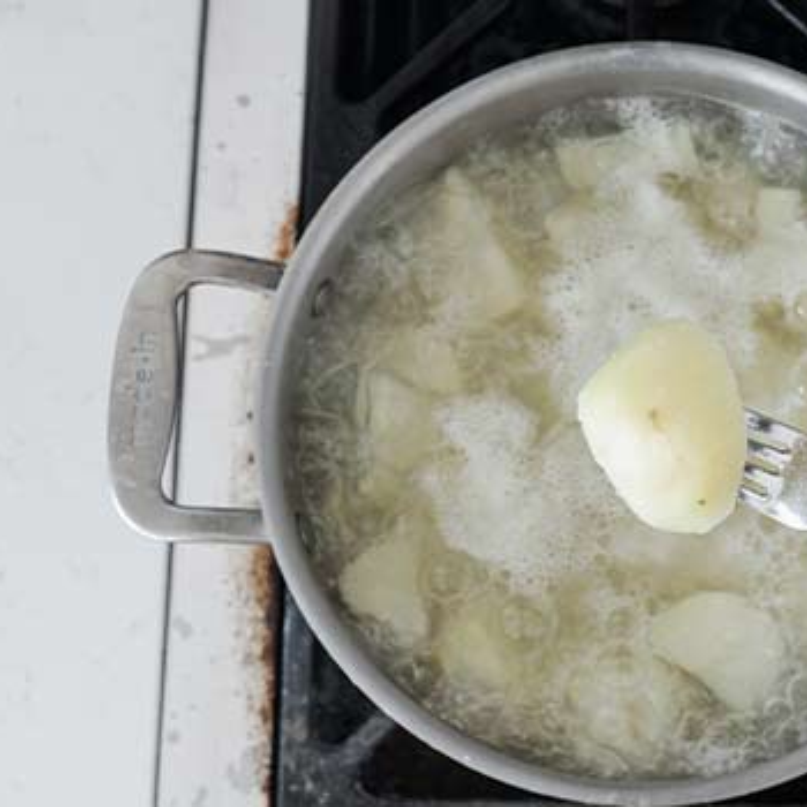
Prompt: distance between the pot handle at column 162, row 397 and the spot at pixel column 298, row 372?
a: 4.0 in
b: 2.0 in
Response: b: 2.0 in

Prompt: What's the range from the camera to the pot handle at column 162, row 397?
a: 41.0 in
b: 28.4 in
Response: b: 28.4 in

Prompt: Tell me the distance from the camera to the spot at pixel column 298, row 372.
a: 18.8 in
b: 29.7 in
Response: b: 29.7 in

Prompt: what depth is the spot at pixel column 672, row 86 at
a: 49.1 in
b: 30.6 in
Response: b: 30.6 in

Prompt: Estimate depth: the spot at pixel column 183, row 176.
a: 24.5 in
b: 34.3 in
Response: b: 34.3 in

